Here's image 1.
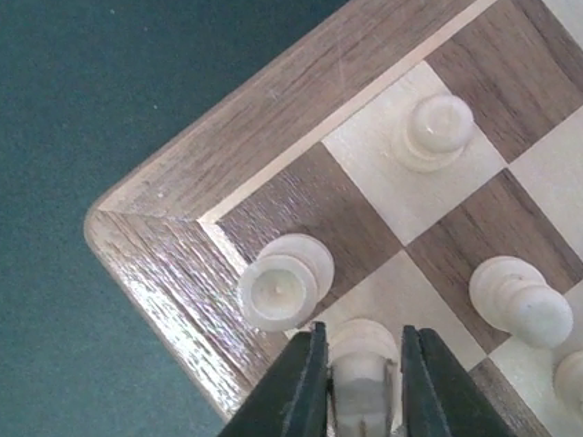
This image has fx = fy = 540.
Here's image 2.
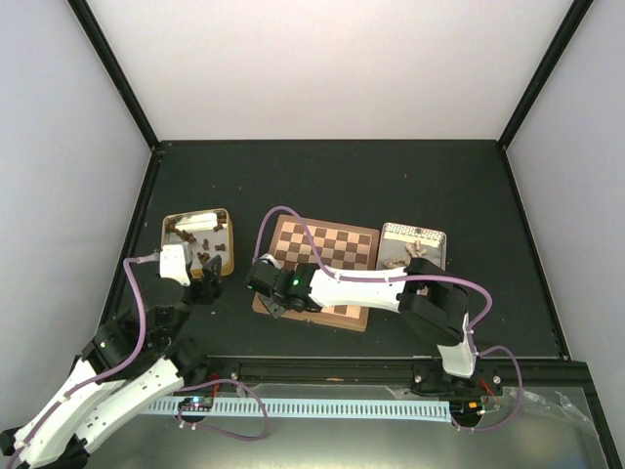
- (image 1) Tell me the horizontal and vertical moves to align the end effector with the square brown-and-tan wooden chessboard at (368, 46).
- Move 1 millimetre to the right and 44 millimetres up.
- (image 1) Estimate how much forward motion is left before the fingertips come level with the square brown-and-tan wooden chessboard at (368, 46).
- 51 millimetres from the fingertips.
